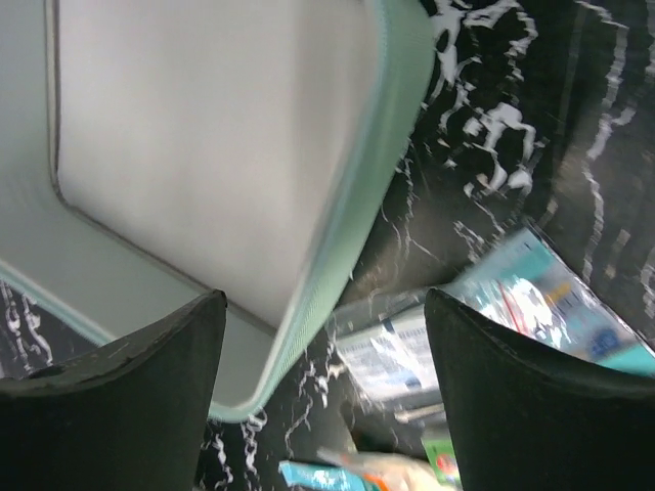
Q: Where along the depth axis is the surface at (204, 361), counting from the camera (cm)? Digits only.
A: 12.2
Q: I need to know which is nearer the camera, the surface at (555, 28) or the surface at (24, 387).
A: surface at (24, 387)
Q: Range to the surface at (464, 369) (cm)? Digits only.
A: 10.7
